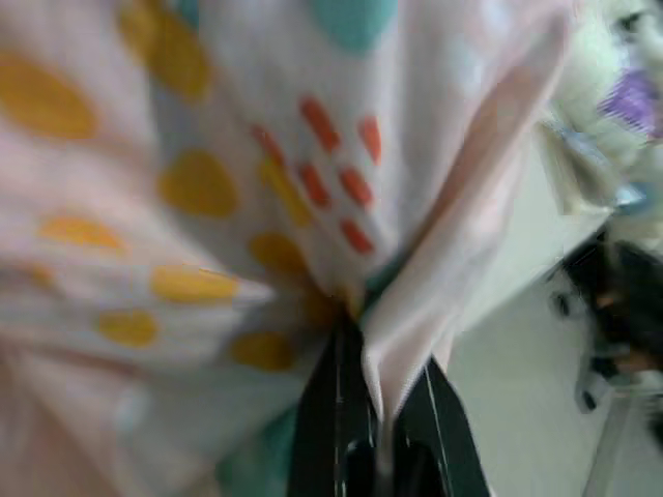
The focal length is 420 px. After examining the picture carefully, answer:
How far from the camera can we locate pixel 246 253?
0.09 meters

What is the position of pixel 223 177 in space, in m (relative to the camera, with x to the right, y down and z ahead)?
(-0.022, -0.014, 0.082)

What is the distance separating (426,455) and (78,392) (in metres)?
0.08

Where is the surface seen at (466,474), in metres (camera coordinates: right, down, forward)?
(0.020, 0.035, 0.065)

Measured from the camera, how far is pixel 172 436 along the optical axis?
0.10 meters

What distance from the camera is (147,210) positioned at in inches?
3.28

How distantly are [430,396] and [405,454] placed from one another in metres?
0.01

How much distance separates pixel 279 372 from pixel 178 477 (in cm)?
3.3

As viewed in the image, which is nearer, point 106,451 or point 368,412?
point 368,412

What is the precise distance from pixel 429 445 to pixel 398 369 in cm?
1.4

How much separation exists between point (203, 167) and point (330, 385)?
4.7 cm

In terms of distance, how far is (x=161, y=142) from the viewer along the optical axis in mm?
77

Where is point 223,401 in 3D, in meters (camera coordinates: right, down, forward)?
(-0.026, 0.035, 0.096)

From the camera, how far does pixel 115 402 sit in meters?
0.10

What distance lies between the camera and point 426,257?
0.237 ft

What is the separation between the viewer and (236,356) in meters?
0.10

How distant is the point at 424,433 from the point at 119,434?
0.07 m

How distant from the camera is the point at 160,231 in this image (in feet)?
0.28

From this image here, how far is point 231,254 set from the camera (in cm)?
9.0

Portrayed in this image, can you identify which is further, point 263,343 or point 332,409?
point 263,343
